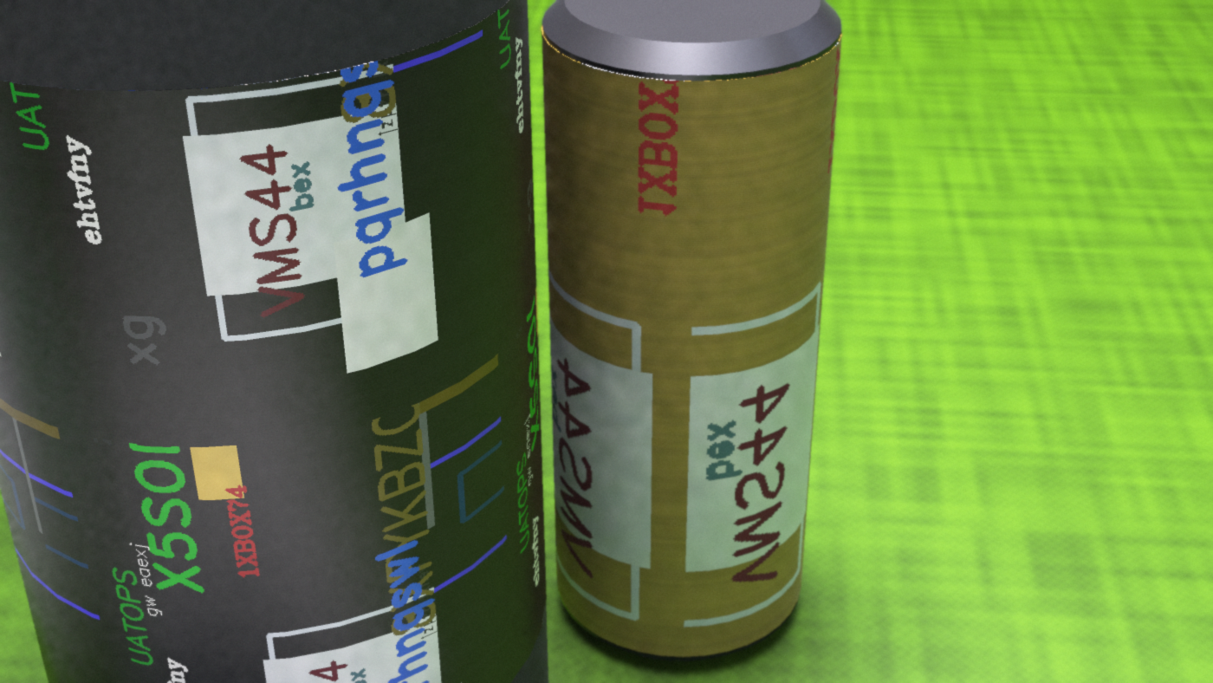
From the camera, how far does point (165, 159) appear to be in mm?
192

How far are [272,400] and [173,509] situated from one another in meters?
0.023

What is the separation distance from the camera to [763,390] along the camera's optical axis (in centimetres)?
29.4

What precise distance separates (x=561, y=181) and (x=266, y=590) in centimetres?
9.5

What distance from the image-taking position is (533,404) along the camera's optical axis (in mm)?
253

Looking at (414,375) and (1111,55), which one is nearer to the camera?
(414,375)

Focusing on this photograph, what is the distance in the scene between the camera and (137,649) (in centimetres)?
23.5

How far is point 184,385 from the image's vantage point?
20.8 centimetres

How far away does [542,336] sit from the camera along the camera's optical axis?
1.451 ft

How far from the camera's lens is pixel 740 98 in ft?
0.858

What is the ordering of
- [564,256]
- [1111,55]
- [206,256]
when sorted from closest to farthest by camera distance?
[206,256] < [564,256] < [1111,55]

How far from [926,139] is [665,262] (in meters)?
0.305

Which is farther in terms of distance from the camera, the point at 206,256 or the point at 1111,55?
the point at 1111,55

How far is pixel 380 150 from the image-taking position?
0.201 meters

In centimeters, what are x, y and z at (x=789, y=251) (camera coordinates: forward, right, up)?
(28.2, 3.3, 1.6)

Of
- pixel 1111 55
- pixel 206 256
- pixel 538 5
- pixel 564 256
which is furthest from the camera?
pixel 538 5

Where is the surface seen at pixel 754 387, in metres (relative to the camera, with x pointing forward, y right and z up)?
(0.293, 0.027, -0.009)

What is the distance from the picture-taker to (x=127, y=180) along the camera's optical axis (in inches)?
7.62

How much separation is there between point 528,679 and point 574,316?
66 mm

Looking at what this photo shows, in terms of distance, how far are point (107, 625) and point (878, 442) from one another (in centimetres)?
21.6

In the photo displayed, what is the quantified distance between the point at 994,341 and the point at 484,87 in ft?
0.854

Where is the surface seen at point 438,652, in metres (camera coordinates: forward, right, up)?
(0.246, -0.026, -0.048)

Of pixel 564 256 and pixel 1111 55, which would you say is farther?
pixel 1111 55
